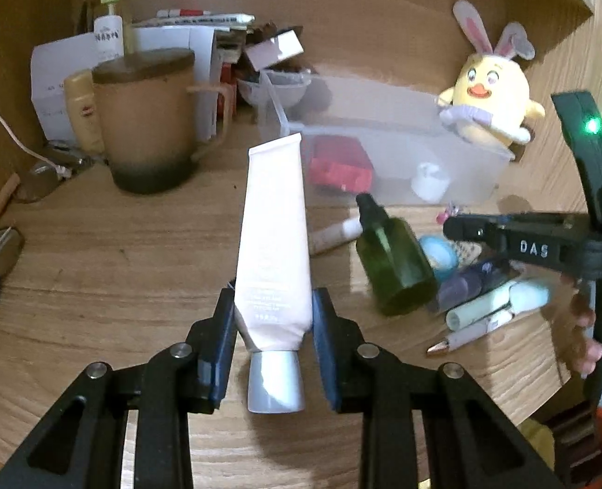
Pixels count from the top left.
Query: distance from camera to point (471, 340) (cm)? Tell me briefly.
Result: 16.1 cm, roughly.
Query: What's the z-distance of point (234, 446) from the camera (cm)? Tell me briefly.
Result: Its depth is about 11.1 cm.
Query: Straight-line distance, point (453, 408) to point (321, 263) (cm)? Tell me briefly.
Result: approx 15.1 cm
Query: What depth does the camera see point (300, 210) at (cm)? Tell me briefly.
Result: It's about 13.7 cm away.
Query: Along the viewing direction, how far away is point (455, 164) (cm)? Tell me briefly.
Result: I'd say 23.1 cm.
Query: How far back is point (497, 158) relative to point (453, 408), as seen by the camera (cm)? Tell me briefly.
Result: 18.0 cm, approximately.
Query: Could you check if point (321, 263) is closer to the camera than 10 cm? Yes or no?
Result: No.
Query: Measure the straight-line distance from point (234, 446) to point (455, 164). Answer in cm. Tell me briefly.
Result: The distance is about 27.2 cm.
